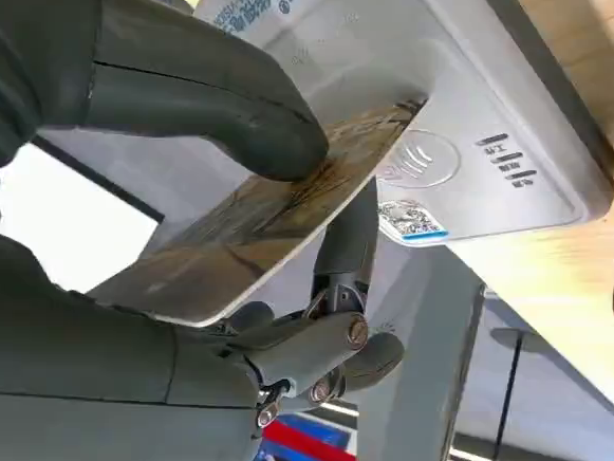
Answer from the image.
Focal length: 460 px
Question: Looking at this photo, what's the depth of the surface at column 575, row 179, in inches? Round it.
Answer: Approx. 5 in

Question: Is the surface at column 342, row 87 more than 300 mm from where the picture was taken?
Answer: No

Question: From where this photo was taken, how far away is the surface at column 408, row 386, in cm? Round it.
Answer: Approx. 120 cm

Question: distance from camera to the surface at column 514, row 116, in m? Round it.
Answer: Approx. 0.11 m

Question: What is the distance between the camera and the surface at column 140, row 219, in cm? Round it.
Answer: Approx. 271 cm

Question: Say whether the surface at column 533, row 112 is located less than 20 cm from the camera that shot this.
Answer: Yes

